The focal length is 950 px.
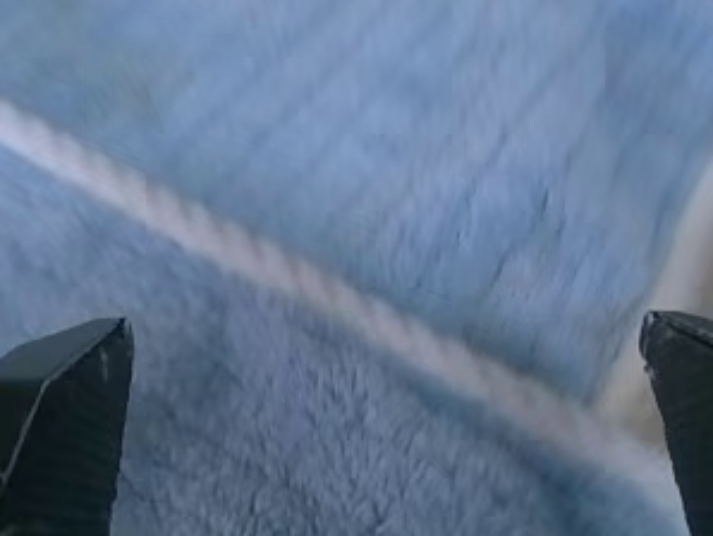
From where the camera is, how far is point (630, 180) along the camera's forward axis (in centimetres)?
19.3

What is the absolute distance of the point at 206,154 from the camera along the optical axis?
0.177m

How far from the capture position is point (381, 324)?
0.522 ft

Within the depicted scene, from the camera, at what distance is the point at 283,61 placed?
0.649ft

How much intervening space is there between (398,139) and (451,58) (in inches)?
1.16

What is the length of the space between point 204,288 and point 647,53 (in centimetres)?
12.1

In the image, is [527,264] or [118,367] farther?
[527,264]

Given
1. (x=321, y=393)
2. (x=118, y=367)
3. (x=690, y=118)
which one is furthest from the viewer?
(x=690, y=118)

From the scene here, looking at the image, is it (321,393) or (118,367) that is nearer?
(118,367)

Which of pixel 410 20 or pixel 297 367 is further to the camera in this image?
pixel 410 20

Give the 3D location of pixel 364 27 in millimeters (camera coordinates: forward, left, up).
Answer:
(208, -2, 53)

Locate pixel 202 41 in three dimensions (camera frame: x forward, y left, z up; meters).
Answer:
(0.198, 0.033, 0.048)

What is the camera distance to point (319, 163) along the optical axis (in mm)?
181

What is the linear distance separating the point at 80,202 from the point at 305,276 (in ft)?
0.135

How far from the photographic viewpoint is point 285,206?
0.566 feet

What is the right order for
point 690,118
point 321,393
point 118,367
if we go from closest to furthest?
point 118,367 < point 321,393 < point 690,118

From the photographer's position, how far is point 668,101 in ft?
0.685

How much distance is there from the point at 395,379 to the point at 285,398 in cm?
1.8

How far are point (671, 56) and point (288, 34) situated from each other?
0.087 m

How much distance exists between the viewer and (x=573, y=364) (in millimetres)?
160

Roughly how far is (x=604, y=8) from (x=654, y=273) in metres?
0.077

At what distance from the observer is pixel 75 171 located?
0.545 ft

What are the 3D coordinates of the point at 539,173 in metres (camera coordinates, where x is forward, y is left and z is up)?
(0.189, -0.036, 0.019)
